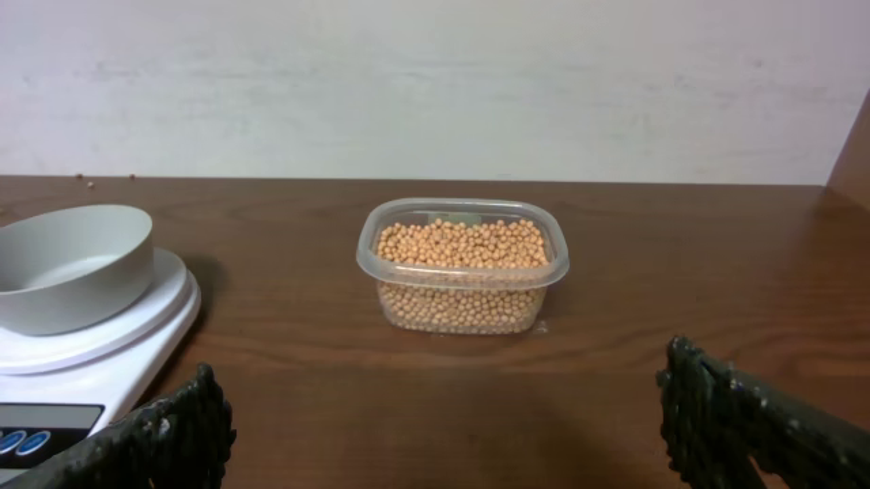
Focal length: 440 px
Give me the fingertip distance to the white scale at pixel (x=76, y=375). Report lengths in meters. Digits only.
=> 0.304
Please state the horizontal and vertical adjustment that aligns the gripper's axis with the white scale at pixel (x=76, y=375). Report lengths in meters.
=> left: 0.232 and down: 0.127
